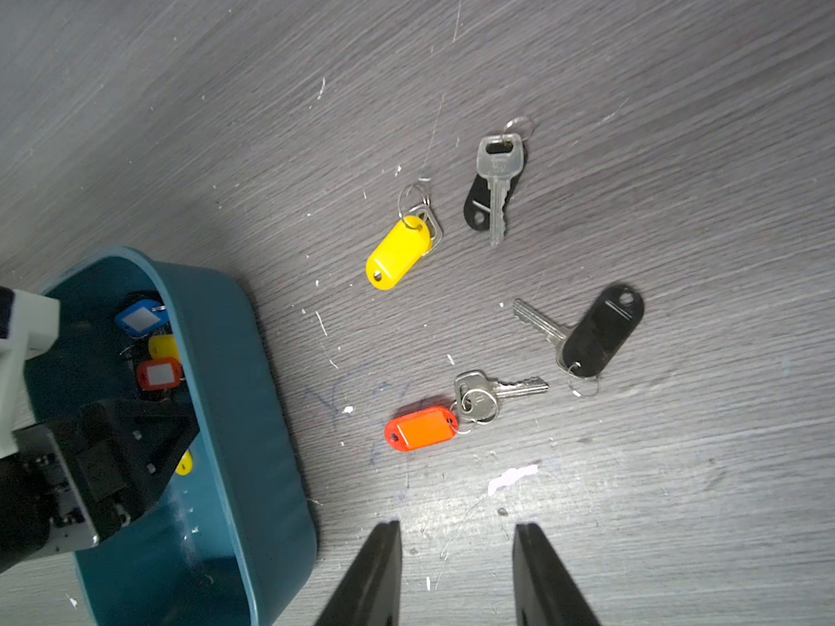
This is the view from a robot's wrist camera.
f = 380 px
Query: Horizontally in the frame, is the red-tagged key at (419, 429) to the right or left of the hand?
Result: Left.
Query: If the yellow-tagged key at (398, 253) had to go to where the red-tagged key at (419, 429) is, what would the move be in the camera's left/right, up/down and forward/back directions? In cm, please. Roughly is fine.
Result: 1cm right, 10cm down, 1cm forward.
